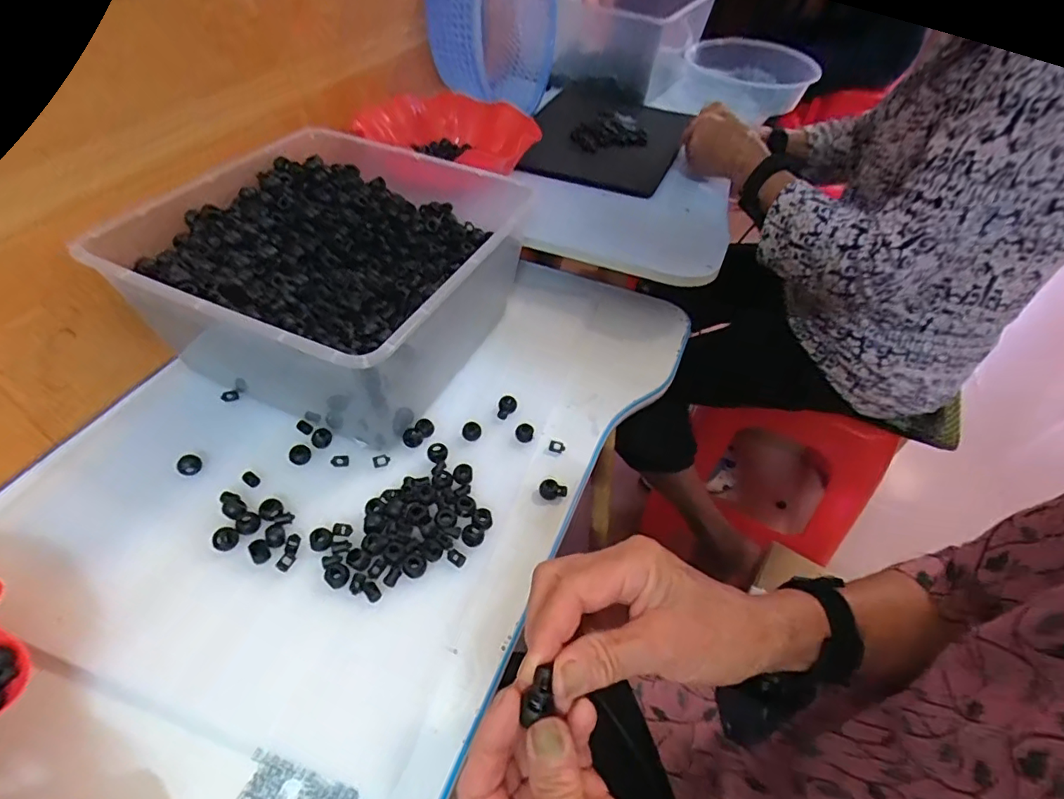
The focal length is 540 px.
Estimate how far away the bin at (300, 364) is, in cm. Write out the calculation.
Endpoints: (78, 237), (448, 385)
True span ≈ 39.7 cm
Span in the image = √((448 - 78)² + (385 - 237)²) = 399 px
Depth = focal length · true span / span in the image = 540 · 39.7 / 399 = 53.7 cm
